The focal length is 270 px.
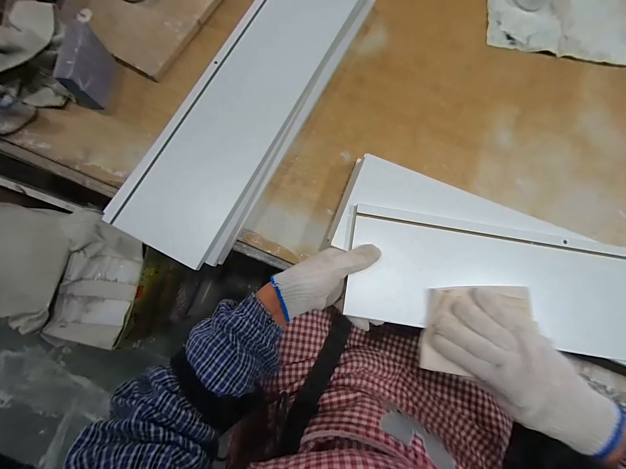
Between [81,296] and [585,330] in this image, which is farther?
[81,296]

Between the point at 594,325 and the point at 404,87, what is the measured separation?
0.611 meters

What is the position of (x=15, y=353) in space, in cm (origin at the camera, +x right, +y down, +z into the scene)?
(-129.5, 51.7, 115.4)

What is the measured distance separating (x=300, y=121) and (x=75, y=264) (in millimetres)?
607

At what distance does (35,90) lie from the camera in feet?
1.398

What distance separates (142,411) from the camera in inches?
9.42

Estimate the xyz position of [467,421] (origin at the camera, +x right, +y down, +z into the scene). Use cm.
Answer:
(23.4, 28.4, 40.2)

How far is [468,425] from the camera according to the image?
15.73 inches

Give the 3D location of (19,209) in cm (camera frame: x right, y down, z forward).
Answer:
(-66.8, -5.7, 60.3)

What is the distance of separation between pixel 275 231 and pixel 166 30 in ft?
1.300

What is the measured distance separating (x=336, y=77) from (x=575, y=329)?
0.714 meters

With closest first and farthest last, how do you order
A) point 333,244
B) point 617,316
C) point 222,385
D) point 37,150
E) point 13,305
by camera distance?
point 222,385 < point 333,244 < point 37,150 < point 617,316 < point 13,305

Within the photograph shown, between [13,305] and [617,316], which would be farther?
[13,305]

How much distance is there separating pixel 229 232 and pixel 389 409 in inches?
12.99

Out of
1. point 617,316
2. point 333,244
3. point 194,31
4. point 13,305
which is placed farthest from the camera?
point 13,305

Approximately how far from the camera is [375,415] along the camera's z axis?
1.130ft

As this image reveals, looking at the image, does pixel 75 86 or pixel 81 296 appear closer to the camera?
pixel 75 86

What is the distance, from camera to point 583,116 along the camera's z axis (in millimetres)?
471

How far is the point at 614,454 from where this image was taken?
0.804 ft

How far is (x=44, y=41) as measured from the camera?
14.95 inches

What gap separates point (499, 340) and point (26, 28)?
74.2 cm

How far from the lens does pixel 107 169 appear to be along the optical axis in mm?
417

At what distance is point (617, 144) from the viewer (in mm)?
462
